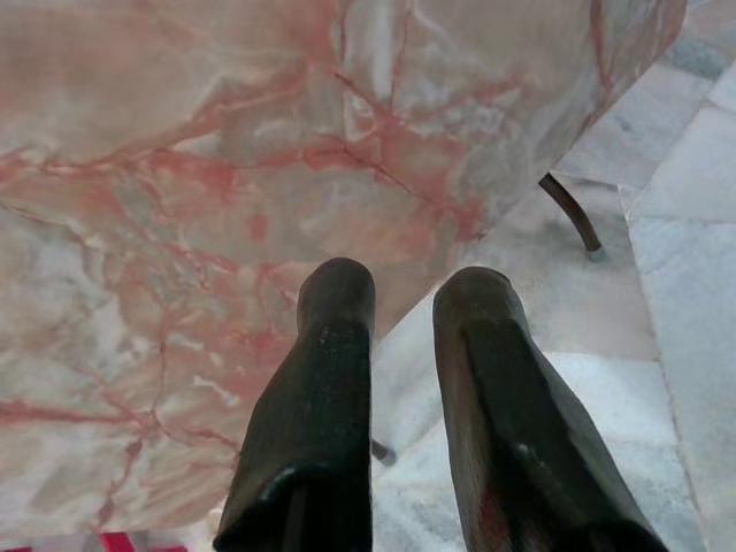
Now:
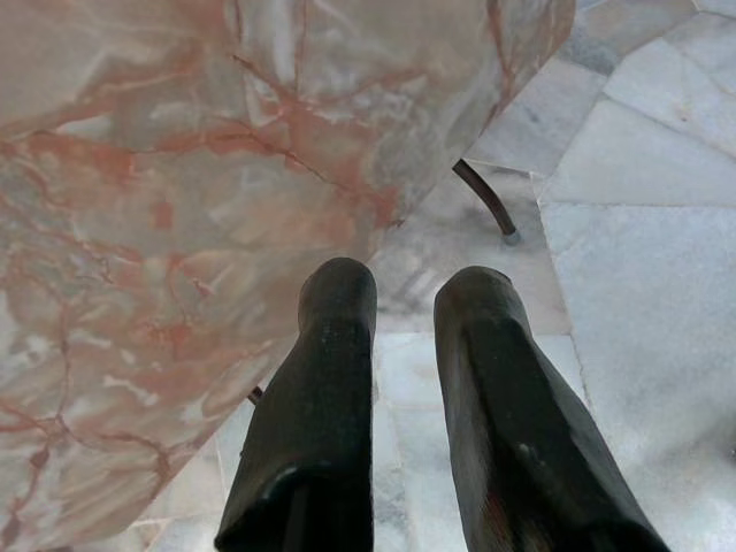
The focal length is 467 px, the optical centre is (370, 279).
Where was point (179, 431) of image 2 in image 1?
hidden
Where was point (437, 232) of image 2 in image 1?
[515, 245]
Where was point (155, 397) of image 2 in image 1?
[237, 399]
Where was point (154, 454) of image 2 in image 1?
[232, 453]
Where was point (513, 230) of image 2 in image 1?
[598, 246]
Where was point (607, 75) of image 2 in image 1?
[713, 80]
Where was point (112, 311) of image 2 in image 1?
[206, 316]
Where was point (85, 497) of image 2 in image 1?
[170, 486]
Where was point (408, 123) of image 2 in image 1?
[498, 136]
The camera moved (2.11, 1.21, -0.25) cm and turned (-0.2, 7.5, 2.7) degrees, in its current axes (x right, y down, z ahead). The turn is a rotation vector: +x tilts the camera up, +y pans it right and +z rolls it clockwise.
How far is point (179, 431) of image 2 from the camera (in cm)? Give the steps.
Same point in image 1: hidden, so can't triangulate
Estimated depth ≈ 51.5 cm
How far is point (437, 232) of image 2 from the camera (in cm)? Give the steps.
Same point in image 1: (515, 245)
Lens distortion: small
Corrected for the turn = (515, 245) rotated by (0.2, -7.5, -2.7) degrees = (449, 239)
Shift in x = 449 − 437 = 12 px
Pixels from centre = 449 − 370 = 79 px
Depth = (focal length × move right − pixels from centre × move ahead) ÷ shift = (467 × 2.11 − 79 × (-0.25)) ÷ 12 = (985.37 − (-19.75)) ÷ 12 = 1005.12 ÷ 12 = 83.8 cm
